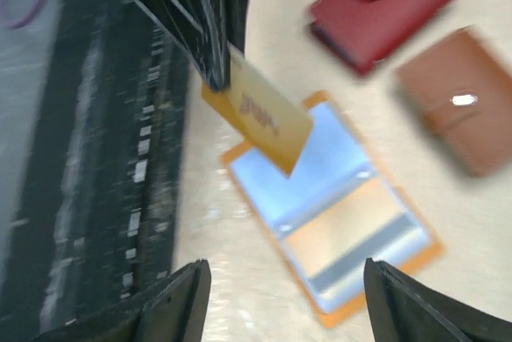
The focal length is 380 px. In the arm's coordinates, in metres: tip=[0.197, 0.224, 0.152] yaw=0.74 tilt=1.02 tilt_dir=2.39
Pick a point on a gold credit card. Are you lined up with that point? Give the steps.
Gold credit card: at (269, 117)
Spot straight below the gripper: (310, 285)
Gap right in the image: about -0.017 m
Gap up in the image: about 0.093 m
Image right, in the arm's axes = (cos(yaw), sin(yaw)) = (cos(0.74), sin(0.74)) = (0.738, 0.674)
Image up, in the arm's axes = (-sin(yaw), cos(yaw)) = (-0.674, 0.738)
Move = gap right * image right + gap up * image up = -0.017 * (0.738, 0.674) + 0.093 * (-0.674, 0.738) = (-0.075, 0.057) m
New position = tip + move = (0.197, 0.224) + (-0.075, 0.057) = (0.122, 0.281) m
Distance to move = sqrt((-0.075)^2 + 0.057^2) = 0.094 m
Lined up (within 0.02 m)? 0.094 >= 0.02, so no
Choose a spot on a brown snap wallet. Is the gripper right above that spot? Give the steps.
Brown snap wallet: at (482, 112)
Spot straight below the gripper: (310, 285)
Gap right in the image: about 0.129 m
Gap up in the image: about 0.121 m
Image right, in the arm's axes = (cos(yaw), sin(yaw)) = (cos(0.74), sin(0.74)) = (0.738, 0.674)
Image up, in the arm's axes = (-sin(yaw), cos(yaw)) = (-0.674, 0.738)
Move = gap right * image right + gap up * image up = 0.129 * (0.738, 0.674) + 0.121 * (-0.674, 0.738) = (0.014, 0.176) m
New position = tip + move = (0.197, 0.224) + (0.014, 0.176) = (0.211, 0.400) m
Distance to move = sqrt(0.014^2 + 0.176^2) = 0.177 m
Lined up (within 0.02 m)? 0.177 >= 0.02, so no
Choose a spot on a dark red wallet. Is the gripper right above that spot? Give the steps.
Dark red wallet: at (382, 3)
Spot straight below the gripper: (310, 285)
Gap right in the image: about 0.064 m
Gap up in the image: about 0.222 m
Image right, in the arm's axes = (cos(yaw), sin(yaw)) = (cos(0.74), sin(0.74)) = (0.738, 0.674)
Image up, in the arm's axes = (-sin(yaw), cos(yaw)) = (-0.674, 0.738)
Move = gap right * image right + gap up * image up = 0.064 * (0.738, 0.674) + 0.222 * (-0.674, 0.738) = (-0.102, 0.207) m
New position = tip + move = (0.197, 0.224) + (-0.102, 0.207) = (0.095, 0.431) m
Distance to move = sqrt((-0.102)^2 + 0.207^2) = 0.231 m
Lined up (within 0.02 m)? 0.231 >= 0.02, so no
